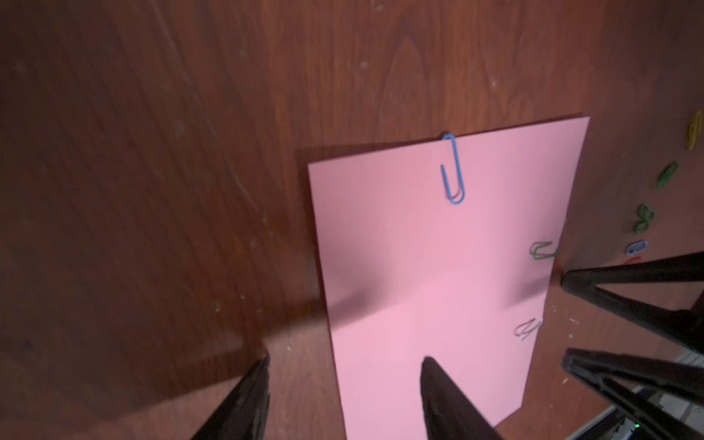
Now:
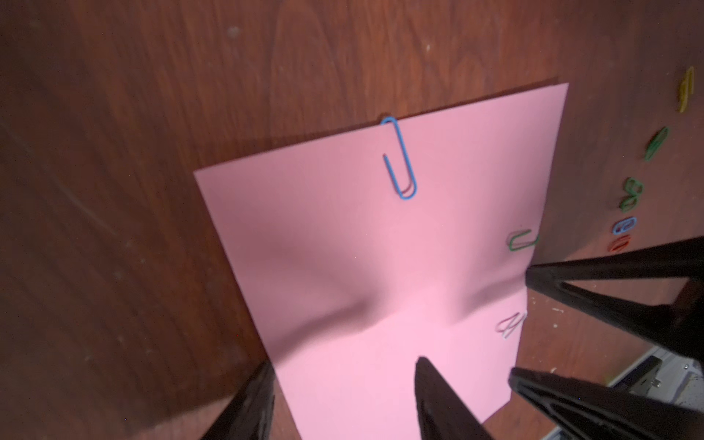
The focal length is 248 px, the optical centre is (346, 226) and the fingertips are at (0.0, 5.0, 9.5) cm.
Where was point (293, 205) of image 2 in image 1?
[372, 199]
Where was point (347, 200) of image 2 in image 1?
[410, 200]
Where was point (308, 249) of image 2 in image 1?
[378, 237]
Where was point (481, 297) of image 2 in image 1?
[505, 300]
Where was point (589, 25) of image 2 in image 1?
[616, 73]
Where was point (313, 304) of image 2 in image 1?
[374, 283]
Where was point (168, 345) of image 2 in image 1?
[272, 307]
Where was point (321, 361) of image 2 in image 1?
[371, 337]
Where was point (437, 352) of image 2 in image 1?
[459, 349]
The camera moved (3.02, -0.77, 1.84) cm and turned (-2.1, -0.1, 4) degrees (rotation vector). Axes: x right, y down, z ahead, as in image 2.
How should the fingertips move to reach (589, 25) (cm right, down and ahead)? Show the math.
Same point in image 1: (616, 73)
Lens distortion: small
Without the rotation = (616, 73) rotated by (2.1, 0.1, -4) degrees = (612, 41)
Disparity in x = 612 - 589 = 23 px
Pixels from centre = 612 - 346 = 266 px
Depth = (focal length * move right - pixels from centre * move ahead) / disparity = (248 * 3.02 - 266 * 1.84) / 23 = (748.96 - 489.44) / 23 = 259.52 / 23 = 11.3 cm
Right of the camera: about 11.1 cm
Down from the camera: about -8.6 cm
Offset = (right, down, depth) - fingertips = (11.1, -8.6, 11.3) - (0.0, 5.0, 9.5) = (11.1, -13.6, 1.8) cm
Is that point where the fingertips would close? no
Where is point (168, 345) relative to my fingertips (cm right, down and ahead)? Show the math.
Same point in image 1: (272, 307)
Lens distortion: small
Without the rotation = (272, 307) rotated by (2.1, 0.1, -4) degrees = (279, 302)
Disparity in x = 279 - 168 = 111 px
Pixels from centre = 279 - 346 = -67 px
Depth = (focal length * move right - pixels from centre * move ahead) / disparity = (248 * 3.02 - (-67) * 1.84) / 111 = (748.96 - (-123.28)) / 111 = 872.24 / 111 = 7.9 cm
Right of the camera: about -5.7 cm
Down from the camera: about 3.5 cm
Offset = (right, down, depth) - fingertips = (-5.7, 3.5, 7.9) - (0.0, 5.0, 9.5) = (-5.7, -1.5, -1.6) cm
Is that point where the fingertips would close? no
